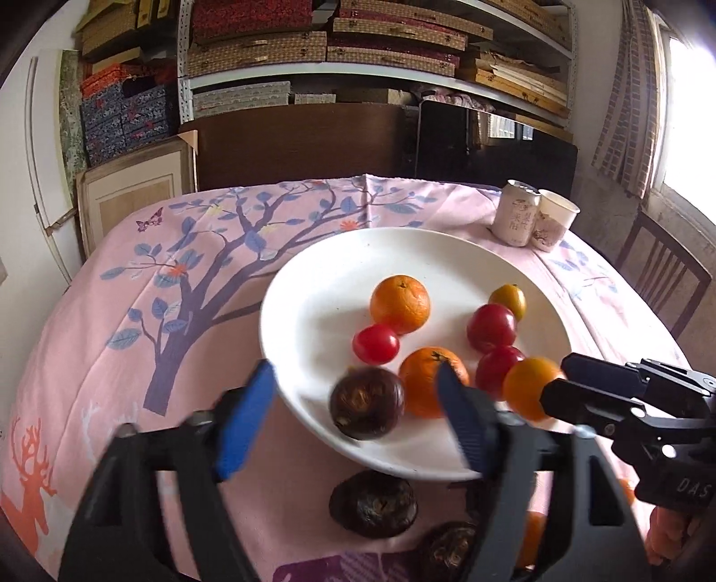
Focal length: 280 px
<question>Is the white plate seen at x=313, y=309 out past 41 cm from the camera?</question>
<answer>No.</answer>
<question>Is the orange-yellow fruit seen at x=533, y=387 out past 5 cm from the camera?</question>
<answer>Yes.</answer>
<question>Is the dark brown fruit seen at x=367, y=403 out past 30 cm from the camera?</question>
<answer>No.</answer>
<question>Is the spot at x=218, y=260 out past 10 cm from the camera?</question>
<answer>Yes.</answer>
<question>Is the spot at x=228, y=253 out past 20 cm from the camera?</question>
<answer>Yes.</answer>
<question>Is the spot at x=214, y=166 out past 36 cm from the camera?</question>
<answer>Yes.</answer>
